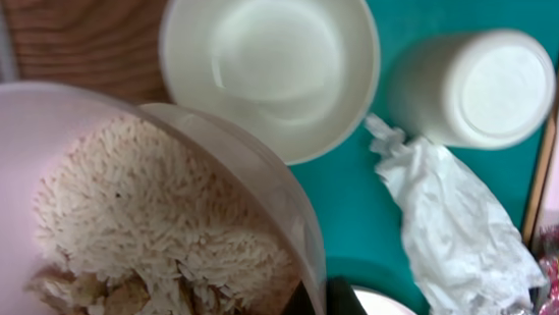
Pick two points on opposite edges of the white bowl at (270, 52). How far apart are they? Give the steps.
True size ≈ 11.7 cm
Opposite edges: (164, 75), (378, 75)
Size in the image = 378 - 164 = 214 px
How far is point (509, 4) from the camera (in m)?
0.224
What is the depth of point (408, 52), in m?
0.217
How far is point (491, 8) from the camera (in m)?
0.224
